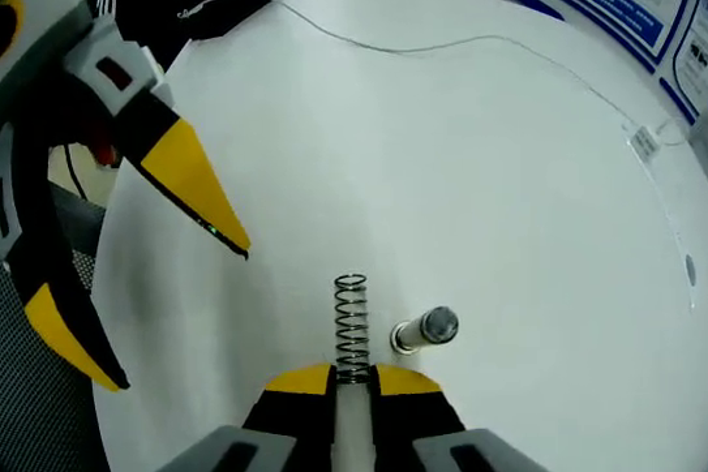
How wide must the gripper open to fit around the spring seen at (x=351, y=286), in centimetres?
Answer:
1.6 centimetres.
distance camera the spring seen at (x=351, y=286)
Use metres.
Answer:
0.136 metres.
